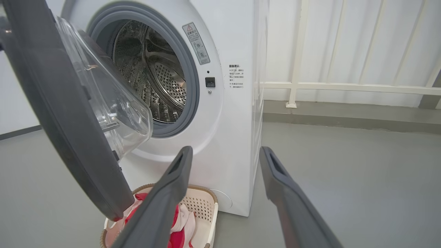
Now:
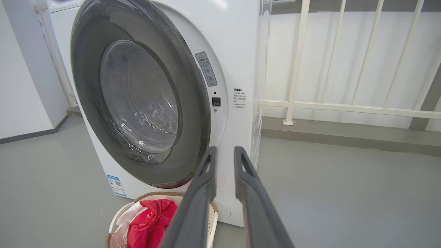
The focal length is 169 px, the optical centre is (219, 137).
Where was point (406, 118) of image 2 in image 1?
[416, 96]
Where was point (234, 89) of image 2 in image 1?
[230, 66]
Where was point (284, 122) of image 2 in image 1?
[287, 104]
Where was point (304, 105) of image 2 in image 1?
[307, 86]
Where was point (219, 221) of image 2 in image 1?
[220, 211]
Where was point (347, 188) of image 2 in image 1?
[354, 172]
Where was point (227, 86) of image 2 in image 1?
[221, 63]
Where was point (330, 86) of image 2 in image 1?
[336, 64]
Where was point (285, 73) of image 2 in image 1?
[287, 51]
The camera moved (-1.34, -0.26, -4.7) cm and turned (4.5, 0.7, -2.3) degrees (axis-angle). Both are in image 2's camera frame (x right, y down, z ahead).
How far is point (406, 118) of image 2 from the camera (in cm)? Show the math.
Match in image 1: (416, 96)
Lens distortion: too large to triangulate
Estimated depth ~ 120.1 cm
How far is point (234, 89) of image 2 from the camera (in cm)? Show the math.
Match in image 1: (230, 66)
Lens distortion: small
Without the rotation = (230, 66) rotated by (-4.5, -0.7, 2.3) degrees = (230, 82)
Shift in y = 82 - 89 = -7 px, too small to triangulate
Estimated depth ~ 40.5 cm
